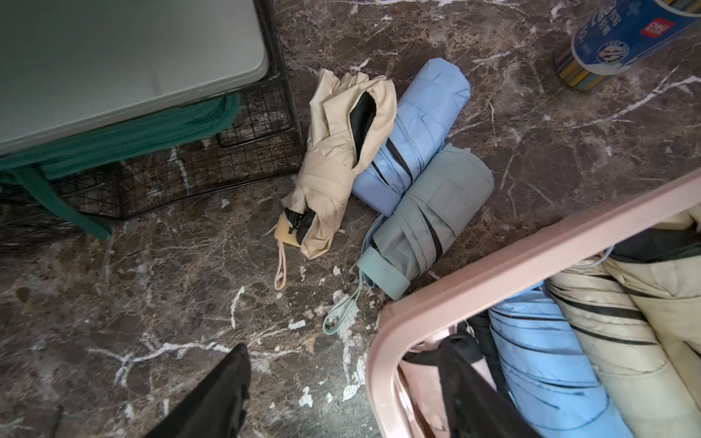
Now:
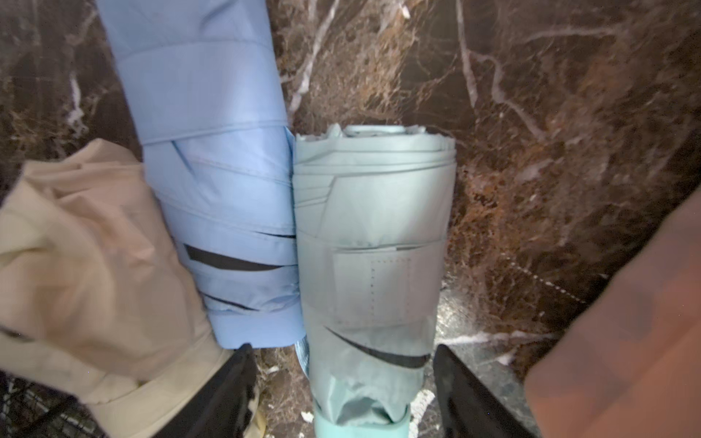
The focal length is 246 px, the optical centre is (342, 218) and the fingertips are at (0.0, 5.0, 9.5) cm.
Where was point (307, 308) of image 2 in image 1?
[408, 197]
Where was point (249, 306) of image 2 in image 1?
[386, 180]
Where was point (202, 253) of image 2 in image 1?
[392, 146]
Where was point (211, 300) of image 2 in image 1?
[372, 167]
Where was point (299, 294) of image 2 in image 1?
[405, 192]
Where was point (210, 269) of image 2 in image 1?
[388, 155]
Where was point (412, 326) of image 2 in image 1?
[450, 229]
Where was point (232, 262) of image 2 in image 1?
[399, 159]
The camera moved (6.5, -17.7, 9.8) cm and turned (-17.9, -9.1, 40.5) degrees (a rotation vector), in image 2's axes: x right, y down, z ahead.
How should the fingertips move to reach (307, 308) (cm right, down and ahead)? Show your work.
In image 1: (408, 197)
Lens distortion: small
Corrected for the turn = (408, 197) rotated by (17.9, 9.1, -40.5) degrees = (395, 57)
Parallax in y = 57 - 308 = -251 px
Pixels from centre = 57 - 218 = -161 px
Depth = (focal length * move down - pixels from centre * move ahead) / parallax = (246 * (-17.7) - (-161) * 9.8) / (-251) = (-4354.2 - (-1577.8)) / (-251) = -2776.4 / (-251) = 11.1 cm
Right of the camera ~ -1.6 cm
Down from the camera ~ 3.8 cm
From the fingertips = (right, down, depth) - fingertips = (-1.6, 3.8, 11.1) - (0.0, 5.0, 9.5) = (-1.6, -1.2, 1.6) cm
Between the fingers? no
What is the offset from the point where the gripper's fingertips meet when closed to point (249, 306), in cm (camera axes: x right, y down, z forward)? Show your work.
In image 1: (386, 180)
Lens distortion: small
Corrected for the turn = (386, 180) rotated by (17.9, 9.1, -40.5) degrees = (362, 60)
Parallax in y = 60 - 306 = -246 px
Pixels from centre = 60 - 218 = -158 px
Depth = (focal length * move down - pixels from centre * move ahead) / parallax = (246 * (-17.7) - (-158) * 9.8) / (-246) = (-4354.2 - (-1548.4)) / (-246) = -2805.8 / (-246) = 11.4 cm
Right of the camera ~ -4.3 cm
Down from the camera ~ 3.8 cm
From the fingertips = (right, down, depth) - fingertips = (-4.3, 3.8, 11.4) - (0.0, 5.0, 9.5) = (-4.3, -1.2, 1.9) cm
Between the fingers? no
